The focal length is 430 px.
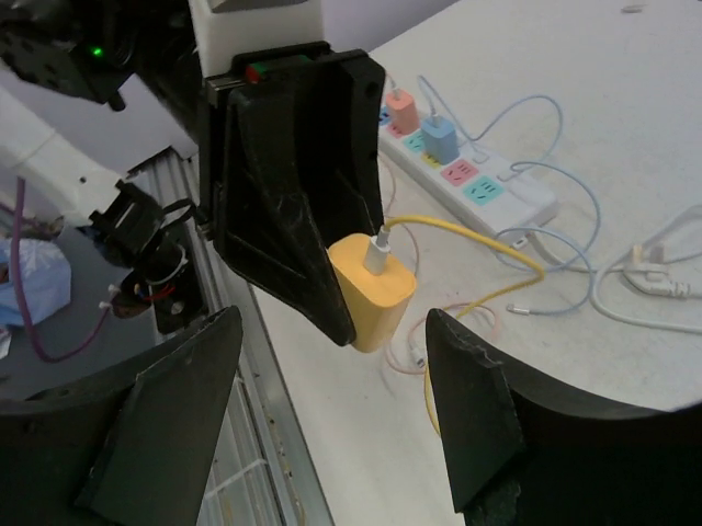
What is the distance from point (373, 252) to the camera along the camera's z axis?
18.9 cm

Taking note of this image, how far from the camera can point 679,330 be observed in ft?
1.15

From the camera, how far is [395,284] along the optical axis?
194 mm

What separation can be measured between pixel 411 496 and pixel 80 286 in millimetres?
586

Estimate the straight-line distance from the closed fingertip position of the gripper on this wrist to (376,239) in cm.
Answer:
5.3

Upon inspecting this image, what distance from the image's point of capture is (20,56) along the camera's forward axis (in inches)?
9.55

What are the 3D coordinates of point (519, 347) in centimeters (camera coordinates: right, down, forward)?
(15.3, 7.1, 38.9)

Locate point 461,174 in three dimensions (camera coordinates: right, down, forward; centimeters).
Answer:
(12.5, -10.8, 49.0)

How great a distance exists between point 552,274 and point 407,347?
6.26 inches

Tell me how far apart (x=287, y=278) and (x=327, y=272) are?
2.6 cm

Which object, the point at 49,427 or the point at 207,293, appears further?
the point at 207,293

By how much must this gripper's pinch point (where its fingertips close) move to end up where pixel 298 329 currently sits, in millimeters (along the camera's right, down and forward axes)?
(-52, 50, 332)

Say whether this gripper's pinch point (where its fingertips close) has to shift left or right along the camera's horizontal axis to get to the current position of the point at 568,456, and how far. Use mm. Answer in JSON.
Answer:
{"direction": "right", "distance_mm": 34}

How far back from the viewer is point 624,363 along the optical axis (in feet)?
1.16

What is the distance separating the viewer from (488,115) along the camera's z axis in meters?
0.58

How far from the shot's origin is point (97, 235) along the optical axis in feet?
1.57

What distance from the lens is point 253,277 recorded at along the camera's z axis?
0.22 metres

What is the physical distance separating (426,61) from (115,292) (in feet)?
1.96

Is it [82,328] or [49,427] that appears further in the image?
[82,328]

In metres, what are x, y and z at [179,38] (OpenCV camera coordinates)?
(-0.086, -0.115, 0.212)

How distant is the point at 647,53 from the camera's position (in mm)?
542

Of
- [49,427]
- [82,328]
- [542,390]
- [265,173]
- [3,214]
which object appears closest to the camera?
[49,427]

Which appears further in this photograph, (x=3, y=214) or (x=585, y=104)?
(x=3, y=214)

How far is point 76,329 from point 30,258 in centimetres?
14.7

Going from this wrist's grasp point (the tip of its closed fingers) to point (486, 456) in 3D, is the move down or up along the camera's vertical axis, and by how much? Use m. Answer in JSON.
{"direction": "down", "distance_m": 0.021}

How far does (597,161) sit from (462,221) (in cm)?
16.4

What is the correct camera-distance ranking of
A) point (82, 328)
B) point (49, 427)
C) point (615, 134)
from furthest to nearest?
point (82, 328) → point (615, 134) → point (49, 427)
